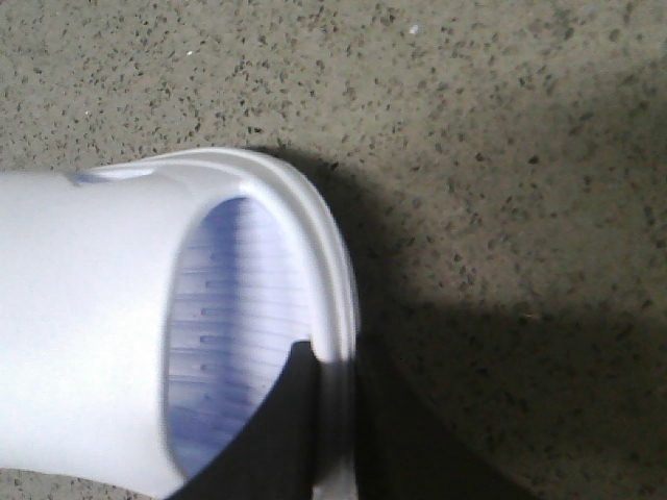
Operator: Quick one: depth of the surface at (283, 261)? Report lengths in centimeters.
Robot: Looks like 14.0 centimeters.
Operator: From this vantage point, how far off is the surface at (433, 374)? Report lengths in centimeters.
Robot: Close to 14.2 centimeters.
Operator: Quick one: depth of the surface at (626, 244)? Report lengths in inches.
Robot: The depth is 4.9 inches.
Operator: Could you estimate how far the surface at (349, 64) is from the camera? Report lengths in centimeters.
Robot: It's about 16.5 centimeters away.
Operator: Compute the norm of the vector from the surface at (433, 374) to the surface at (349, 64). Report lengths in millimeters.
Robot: The distance is about 100 millimeters.
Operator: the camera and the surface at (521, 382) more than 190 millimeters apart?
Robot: nope
